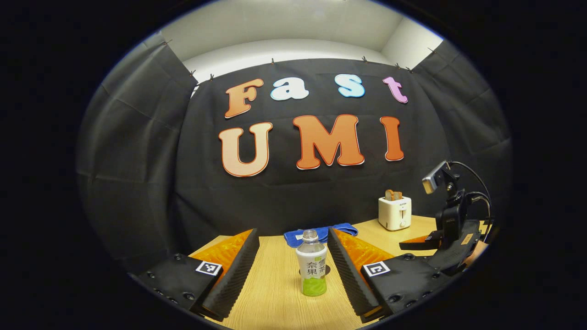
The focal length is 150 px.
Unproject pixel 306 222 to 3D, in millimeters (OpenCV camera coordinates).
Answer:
(68, 324, 698)

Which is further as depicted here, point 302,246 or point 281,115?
point 281,115

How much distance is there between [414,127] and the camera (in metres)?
0.649

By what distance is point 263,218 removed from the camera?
0.685 meters

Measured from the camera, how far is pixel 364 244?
10.2 centimetres

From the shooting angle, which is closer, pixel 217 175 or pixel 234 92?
pixel 217 175

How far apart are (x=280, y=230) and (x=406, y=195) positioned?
2.368 feet

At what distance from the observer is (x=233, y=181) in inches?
26.77

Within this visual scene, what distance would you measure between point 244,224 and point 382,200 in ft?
2.373

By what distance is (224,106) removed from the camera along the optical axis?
806mm

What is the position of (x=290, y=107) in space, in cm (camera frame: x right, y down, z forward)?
(-1.5, -38.4, 76.2)

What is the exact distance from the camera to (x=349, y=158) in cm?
69.9

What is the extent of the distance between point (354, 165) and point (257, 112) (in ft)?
2.063

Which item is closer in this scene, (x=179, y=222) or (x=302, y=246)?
(x=302, y=246)

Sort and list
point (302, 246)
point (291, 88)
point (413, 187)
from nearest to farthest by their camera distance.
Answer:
point (302, 246), point (413, 187), point (291, 88)

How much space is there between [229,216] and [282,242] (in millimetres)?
317

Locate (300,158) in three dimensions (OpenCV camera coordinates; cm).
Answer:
(3.5, -4.5, 69.0)

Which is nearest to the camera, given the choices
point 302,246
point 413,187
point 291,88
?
point 302,246

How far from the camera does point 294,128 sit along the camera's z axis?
71.6 cm

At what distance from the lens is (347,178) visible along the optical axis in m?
0.701

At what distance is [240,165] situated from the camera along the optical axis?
27.45 inches

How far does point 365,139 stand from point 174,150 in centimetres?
114.2

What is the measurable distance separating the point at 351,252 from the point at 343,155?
65.4 centimetres
